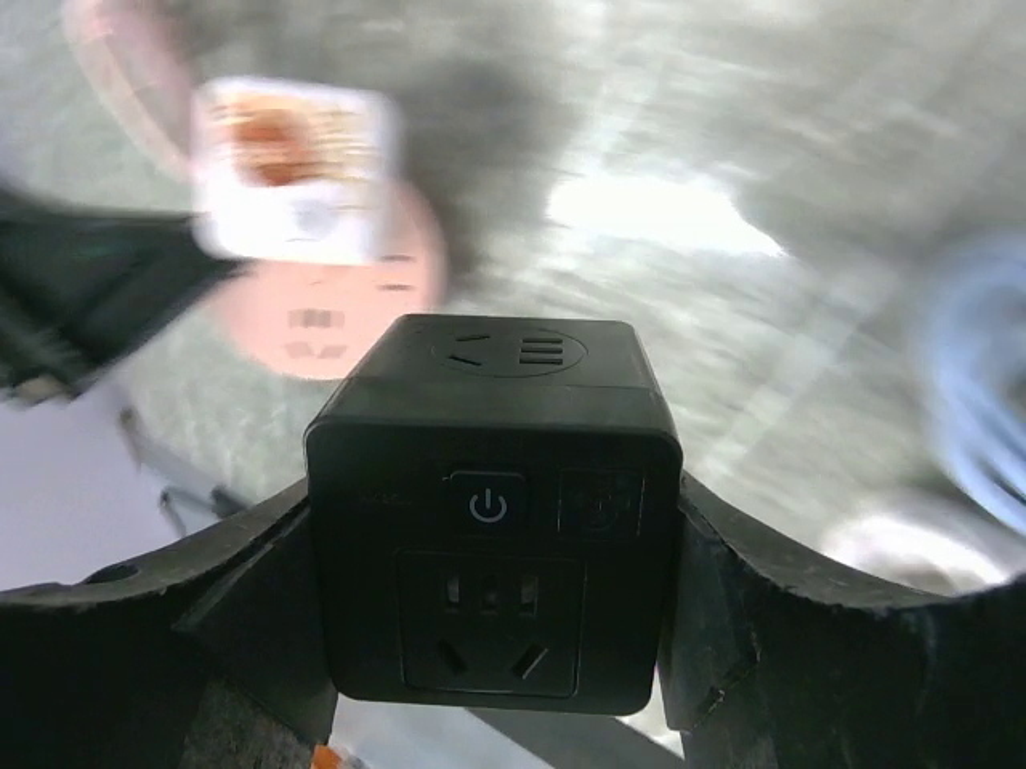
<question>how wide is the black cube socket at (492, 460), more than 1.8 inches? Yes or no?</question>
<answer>Yes.</answer>
